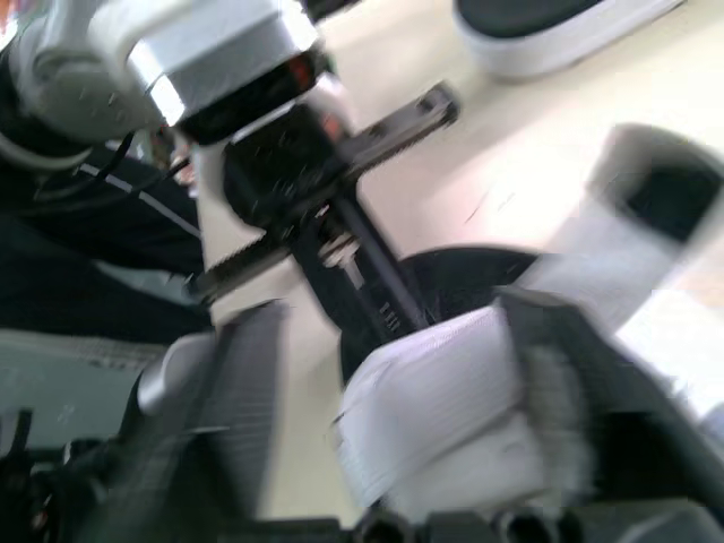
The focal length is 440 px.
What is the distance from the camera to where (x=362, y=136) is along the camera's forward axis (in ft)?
0.486

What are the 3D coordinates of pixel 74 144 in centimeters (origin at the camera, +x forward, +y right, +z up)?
(21.8, -14.3, 6.4)

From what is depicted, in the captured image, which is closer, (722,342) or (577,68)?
(722,342)

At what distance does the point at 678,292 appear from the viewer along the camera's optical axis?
0.129 m

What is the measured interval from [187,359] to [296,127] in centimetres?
29.9

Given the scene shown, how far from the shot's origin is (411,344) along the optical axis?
0.388ft

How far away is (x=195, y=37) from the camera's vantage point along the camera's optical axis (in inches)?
3.55

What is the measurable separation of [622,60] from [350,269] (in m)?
0.157

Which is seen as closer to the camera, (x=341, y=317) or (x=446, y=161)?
(x=341, y=317)

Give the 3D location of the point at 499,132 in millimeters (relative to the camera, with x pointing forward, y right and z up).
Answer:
(204, 64, 65)

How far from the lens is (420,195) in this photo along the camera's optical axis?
0.207 meters

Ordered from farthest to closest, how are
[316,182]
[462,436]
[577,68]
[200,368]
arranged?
[577,68] > [316,182] > [462,436] > [200,368]

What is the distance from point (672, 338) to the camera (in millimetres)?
122

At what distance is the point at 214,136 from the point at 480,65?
0.154 metres

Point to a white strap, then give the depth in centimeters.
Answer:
[440, 373], 11.1 centimeters

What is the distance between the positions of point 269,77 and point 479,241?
0.116 m

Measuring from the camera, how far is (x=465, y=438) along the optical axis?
10.4 centimetres

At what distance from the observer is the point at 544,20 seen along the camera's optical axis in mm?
190
